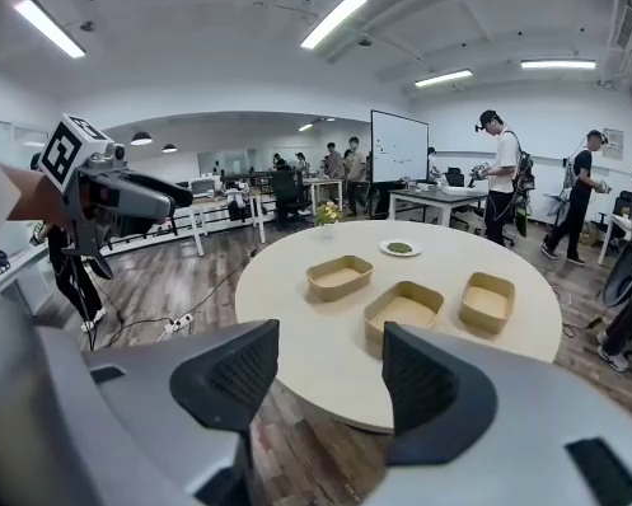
Tell me the distance from the viewpoint to the point at x=183, y=176. I need it in feet. Round it.
approximately 13 ft

Tell me the distance from the viewpoint to the point at x=294, y=387. I need it in feet. Round it.
approximately 1 ft

Tell me the distance from the viewpoint to the point at x=218, y=122. I need it in feet. Round it.
approximately 12 ft

Tell me the distance from the viewpoint to the point at x=378, y=151. I need it in feet. Round it.
approximately 7 ft

